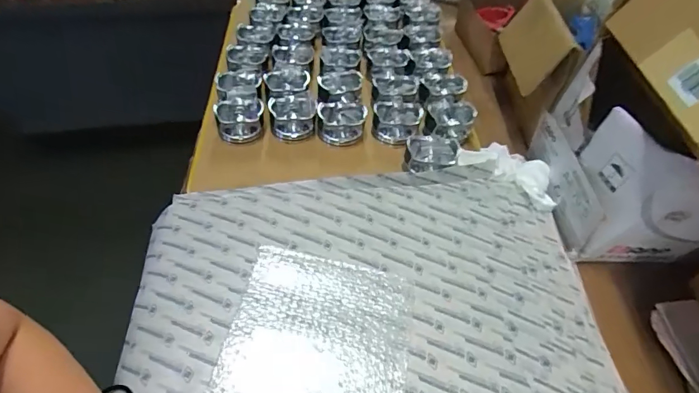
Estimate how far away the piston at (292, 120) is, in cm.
73.9
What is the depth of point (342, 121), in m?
0.700
